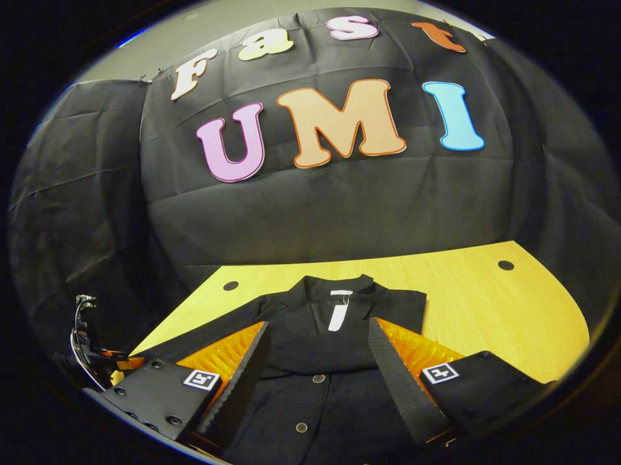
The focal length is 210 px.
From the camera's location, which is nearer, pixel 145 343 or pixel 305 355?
pixel 305 355

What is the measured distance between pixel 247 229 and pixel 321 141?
0.439 metres

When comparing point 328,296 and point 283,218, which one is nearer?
point 328,296

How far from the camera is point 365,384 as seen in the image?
23.8 cm

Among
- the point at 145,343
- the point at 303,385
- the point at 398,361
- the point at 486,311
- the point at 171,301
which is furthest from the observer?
the point at 171,301

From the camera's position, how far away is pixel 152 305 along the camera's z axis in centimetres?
80.2

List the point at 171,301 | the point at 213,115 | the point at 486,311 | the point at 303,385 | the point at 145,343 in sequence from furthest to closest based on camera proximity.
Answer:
the point at 171,301 → the point at 213,115 → the point at 145,343 → the point at 486,311 → the point at 303,385

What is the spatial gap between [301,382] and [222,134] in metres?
0.842

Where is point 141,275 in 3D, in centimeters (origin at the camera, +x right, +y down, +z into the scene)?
(-83.2, 21.2, 78.3)

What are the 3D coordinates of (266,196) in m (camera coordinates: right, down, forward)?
(-0.148, -0.143, 0.715)

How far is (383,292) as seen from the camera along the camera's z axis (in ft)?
1.494

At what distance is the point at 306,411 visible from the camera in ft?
0.646

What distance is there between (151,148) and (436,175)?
1178mm

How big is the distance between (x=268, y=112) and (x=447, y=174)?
0.617m

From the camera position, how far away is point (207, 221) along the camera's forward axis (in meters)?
0.792

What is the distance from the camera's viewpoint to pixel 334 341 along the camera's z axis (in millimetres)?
345

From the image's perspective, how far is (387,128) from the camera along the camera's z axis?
55.8cm

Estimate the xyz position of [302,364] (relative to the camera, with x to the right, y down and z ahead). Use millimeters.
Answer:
(-14, 252, 296)

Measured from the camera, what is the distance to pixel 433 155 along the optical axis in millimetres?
550

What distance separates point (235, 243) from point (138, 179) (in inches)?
26.46

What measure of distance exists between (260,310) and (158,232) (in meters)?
0.781

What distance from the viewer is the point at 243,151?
0.668 metres

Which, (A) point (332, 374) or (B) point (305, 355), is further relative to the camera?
(B) point (305, 355)
